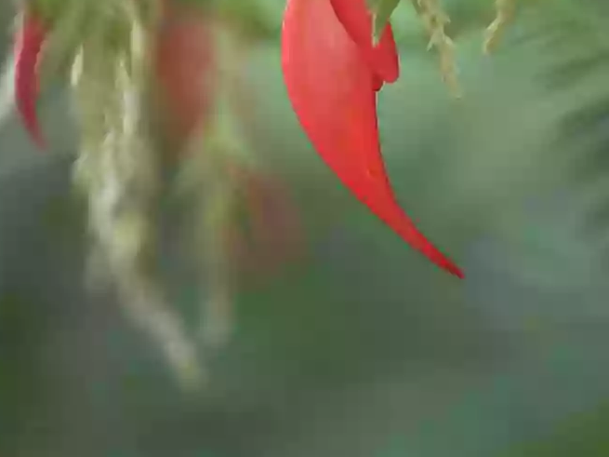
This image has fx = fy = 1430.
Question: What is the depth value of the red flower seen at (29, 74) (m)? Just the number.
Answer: 0.303

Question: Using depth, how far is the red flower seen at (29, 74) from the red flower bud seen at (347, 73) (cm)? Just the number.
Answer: 8.8

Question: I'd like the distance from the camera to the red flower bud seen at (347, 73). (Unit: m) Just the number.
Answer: 0.250

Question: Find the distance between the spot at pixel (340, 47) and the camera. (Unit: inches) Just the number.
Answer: 9.8

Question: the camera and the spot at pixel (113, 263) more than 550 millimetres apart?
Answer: No.

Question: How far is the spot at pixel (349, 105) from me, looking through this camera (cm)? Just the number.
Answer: 25.1

